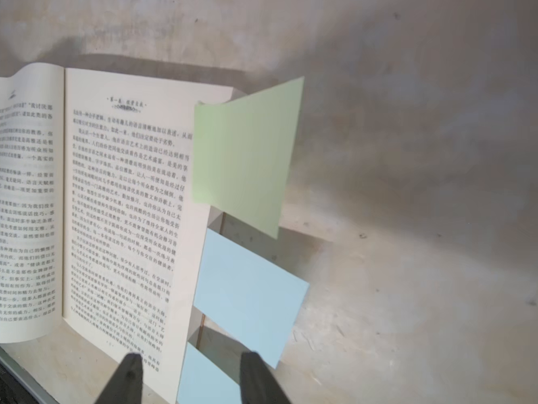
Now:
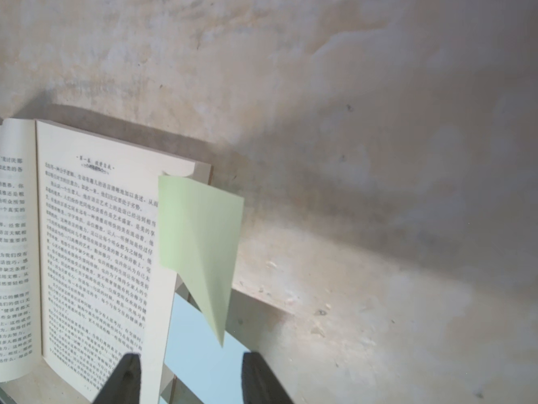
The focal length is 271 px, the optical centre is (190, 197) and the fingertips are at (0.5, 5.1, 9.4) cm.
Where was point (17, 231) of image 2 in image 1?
[45, 180]
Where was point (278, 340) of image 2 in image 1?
[314, 271]
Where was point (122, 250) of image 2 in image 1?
[152, 191]
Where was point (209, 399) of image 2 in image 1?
[241, 337]
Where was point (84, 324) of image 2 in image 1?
[108, 276]
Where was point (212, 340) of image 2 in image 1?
[250, 270]
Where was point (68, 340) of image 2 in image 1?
[91, 295]
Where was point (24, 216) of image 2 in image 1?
[52, 166]
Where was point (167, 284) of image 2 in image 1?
[199, 220]
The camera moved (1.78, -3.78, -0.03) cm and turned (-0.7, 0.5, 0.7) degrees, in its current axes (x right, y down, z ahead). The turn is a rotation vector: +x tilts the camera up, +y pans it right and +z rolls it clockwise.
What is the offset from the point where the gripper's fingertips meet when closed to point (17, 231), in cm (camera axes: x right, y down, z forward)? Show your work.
In image 1: (45, 180)
Lens distortion: small, but non-square pixels can throw off triangulation
Depth ~ 21.6 cm
Right of the camera ~ -13.8 cm
Down from the camera ~ 2.4 cm
From the fingertips = (right, down, depth) - fingertips = (-13.8, 2.4, 21.6) - (0.5, 5.1, 9.4) = (-14.3, -2.7, 12.2) cm
Is that point where the fingertips would close? no
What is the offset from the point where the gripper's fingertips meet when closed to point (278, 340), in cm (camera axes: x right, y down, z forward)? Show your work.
In image 1: (314, 271)
Lens distortion: small
Without the rotation = (314, 271) rotated by (0.7, -0.5, -0.7) degrees = (312, 266)
Parallax in y = 266 - 340 = -74 px
Pixels from centre = 266 - 197 = 69 px
Depth = (focal length * move down - pixels from centre * move ahead) / parallax = (271 * (-3.78) - 69 * (-0.03)) / (-74) = (-1024.38 - (-2.07)) / (-74) = -1022.31 / (-74) = 13.8 cm
Right of the camera ~ 4.5 cm
Down from the camera ~ 6.7 cm
From the fingertips = (right, down, depth) - fingertips = (4.5, 6.7, 13.8) - (0.5, 5.1, 9.4) = (4.0, 1.6, 4.4) cm
Is that point where the fingertips would close? no
